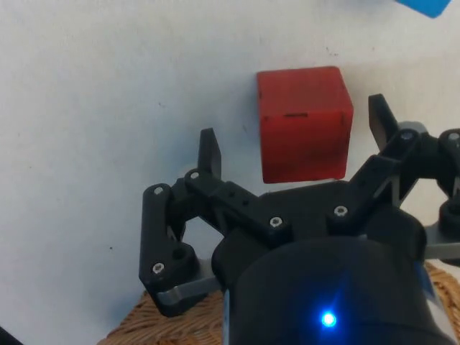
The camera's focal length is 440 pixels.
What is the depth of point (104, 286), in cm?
41.6
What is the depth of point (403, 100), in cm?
28.0
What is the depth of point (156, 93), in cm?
27.8
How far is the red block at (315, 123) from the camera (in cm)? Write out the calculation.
Actual span ≈ 4.7 cm
Opposite edges: (260, 127), (351, 121)
Span in pixels = √((351 - 260)² + (127 - 121)²) = 91 px
Depth = focal length · actual span / span in pixels = 440 · 4.7 / 91 = 22.7 cm
